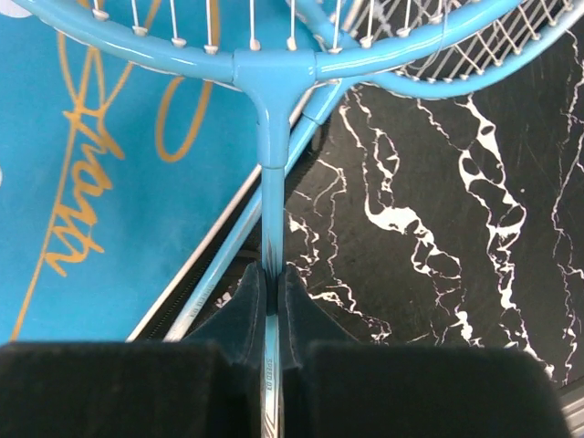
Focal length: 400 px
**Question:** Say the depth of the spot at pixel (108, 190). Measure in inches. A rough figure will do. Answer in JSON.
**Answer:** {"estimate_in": 6}

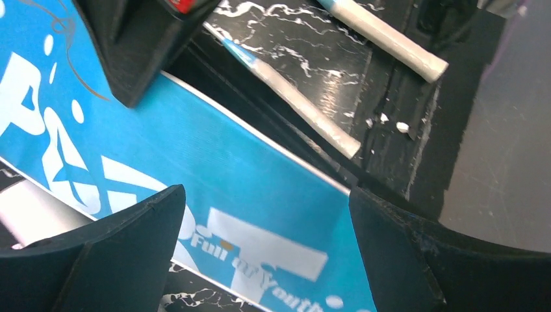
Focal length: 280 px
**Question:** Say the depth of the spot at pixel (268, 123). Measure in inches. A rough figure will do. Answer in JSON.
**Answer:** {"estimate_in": 14}

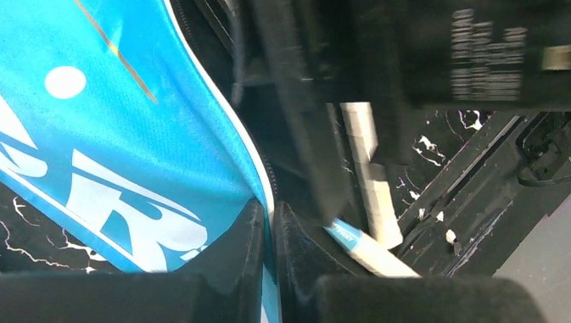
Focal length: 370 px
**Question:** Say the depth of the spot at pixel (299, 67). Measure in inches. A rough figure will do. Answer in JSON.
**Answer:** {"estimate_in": 4}

